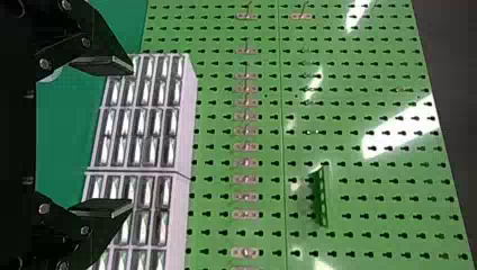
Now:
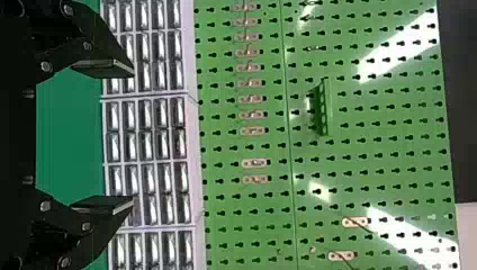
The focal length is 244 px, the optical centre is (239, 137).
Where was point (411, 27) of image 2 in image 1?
[410, 118]
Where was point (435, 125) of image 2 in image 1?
[450, 224]
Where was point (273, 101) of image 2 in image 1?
[270, 184]
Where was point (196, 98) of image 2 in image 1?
[188, 174]
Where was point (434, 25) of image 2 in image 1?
[434, 117]
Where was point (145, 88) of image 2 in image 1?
[134, 163]
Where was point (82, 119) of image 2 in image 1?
[58, 194]
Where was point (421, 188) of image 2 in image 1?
out of view
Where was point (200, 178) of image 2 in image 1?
[182, 266]
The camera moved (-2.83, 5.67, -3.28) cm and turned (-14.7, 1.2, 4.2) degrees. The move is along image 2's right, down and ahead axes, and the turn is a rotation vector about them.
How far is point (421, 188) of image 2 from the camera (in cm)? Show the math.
Same point in image 1: out of view, so can't triangulate
Estimated depth ≈ 73.9 cm
